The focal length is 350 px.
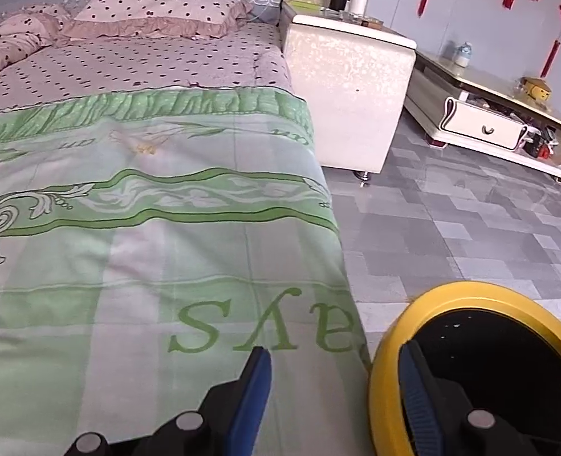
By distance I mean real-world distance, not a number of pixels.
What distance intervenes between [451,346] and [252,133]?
412mm

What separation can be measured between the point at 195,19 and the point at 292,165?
117.8 centimetres

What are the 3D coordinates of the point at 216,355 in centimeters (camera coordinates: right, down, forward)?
(-5.0, 9.5, 25.0)

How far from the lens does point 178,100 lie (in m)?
0.632

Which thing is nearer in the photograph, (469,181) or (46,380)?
(46,380)

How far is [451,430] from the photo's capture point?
65mm

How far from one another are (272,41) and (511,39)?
2036 millimetres

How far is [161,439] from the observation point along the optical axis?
6.7cm

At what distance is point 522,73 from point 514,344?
2823 millimetres

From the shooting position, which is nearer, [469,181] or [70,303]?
[70,303]

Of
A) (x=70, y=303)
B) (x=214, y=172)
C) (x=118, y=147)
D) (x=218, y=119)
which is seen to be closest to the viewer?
(x=70, y=303)

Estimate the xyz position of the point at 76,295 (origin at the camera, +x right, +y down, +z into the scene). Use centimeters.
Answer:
(-19.2, 5.6, 28.2)

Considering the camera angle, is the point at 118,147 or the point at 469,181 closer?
the point at 118,147

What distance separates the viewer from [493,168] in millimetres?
1850

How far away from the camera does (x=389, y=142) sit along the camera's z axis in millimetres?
1293

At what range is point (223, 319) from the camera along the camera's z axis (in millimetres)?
275

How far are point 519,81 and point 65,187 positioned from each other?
9.908 ft

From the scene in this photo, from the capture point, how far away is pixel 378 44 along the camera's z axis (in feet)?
3.493

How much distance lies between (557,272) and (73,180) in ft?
5.463

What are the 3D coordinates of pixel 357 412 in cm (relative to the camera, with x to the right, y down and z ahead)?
(5.4, 13.5, 22.6)

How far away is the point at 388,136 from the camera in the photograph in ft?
4.166

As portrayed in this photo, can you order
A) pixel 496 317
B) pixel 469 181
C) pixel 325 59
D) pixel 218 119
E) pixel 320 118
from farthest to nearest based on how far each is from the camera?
pixel 469 181 → pixel 320 118 → pixel 325 59 → pixel 218 119 → pixel 496 317

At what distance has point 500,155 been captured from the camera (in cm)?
187.7
